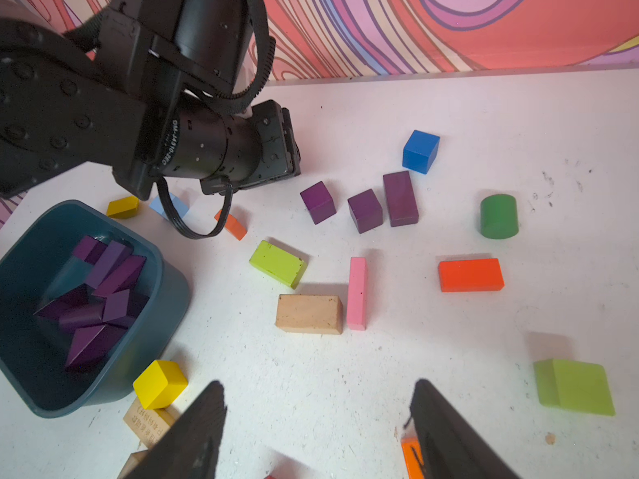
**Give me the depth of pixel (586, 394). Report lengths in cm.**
19.1

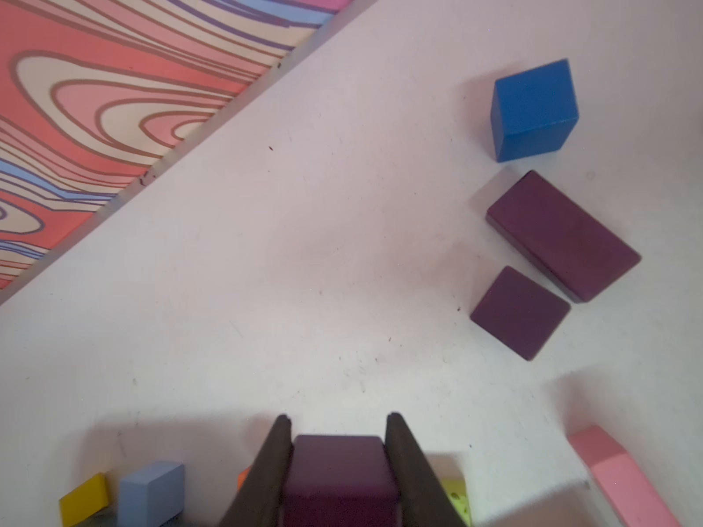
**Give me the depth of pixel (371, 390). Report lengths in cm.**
18.5

